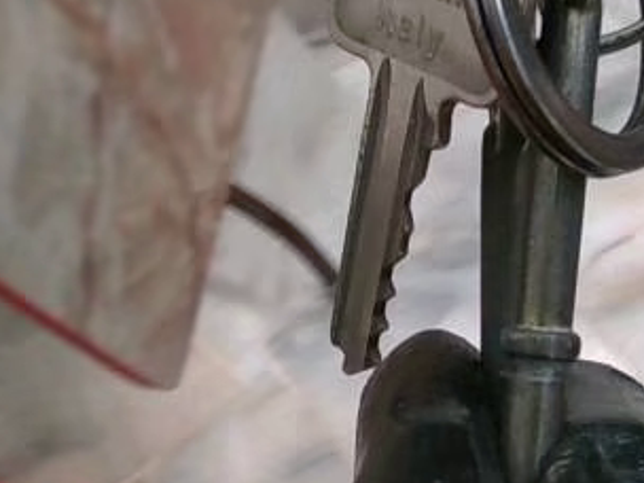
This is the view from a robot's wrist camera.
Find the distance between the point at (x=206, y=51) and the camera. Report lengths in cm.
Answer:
67.0
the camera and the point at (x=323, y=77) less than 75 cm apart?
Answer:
No.
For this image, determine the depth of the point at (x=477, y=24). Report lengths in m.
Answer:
0.077
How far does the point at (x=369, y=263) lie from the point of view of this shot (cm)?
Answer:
10.2
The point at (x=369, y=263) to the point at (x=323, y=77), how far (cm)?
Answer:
94.4
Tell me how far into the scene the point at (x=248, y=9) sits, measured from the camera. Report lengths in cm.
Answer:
74.4
